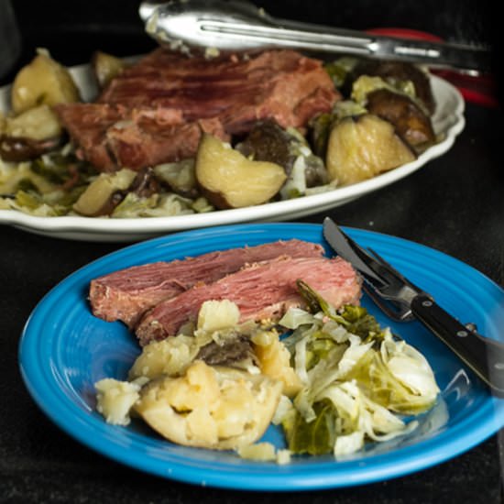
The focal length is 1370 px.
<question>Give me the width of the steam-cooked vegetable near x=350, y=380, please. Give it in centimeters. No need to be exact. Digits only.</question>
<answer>9</answer>
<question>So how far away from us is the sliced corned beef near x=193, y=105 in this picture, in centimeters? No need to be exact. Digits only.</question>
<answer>101</answer>
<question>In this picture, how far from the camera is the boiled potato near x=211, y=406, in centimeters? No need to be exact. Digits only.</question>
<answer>64</answer>
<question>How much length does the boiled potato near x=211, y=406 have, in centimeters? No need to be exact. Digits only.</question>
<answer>7</answer>
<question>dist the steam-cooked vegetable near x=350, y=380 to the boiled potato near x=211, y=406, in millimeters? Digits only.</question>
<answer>84</answer>
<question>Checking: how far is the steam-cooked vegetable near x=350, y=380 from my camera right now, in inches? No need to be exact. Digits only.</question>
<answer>27</answer>
